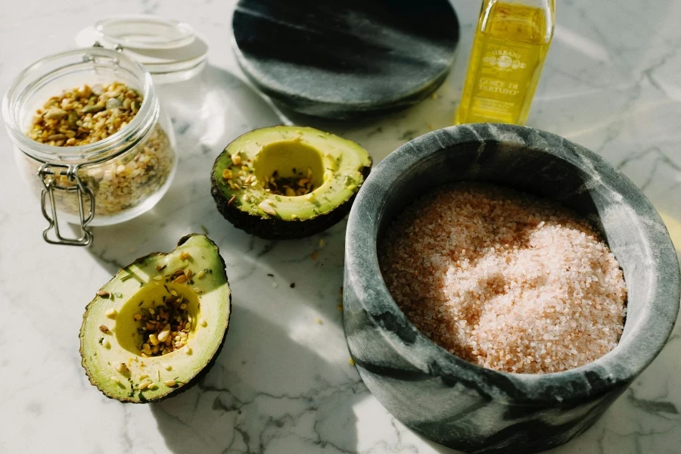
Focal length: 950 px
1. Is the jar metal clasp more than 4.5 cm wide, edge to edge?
No.
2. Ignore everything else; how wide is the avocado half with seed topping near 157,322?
7.4 cm.
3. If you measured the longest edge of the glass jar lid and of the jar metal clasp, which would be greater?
The glass jar lid.
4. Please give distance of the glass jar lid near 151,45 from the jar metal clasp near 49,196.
14.9 cm.
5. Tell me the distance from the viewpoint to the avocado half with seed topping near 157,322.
54.5 cm.
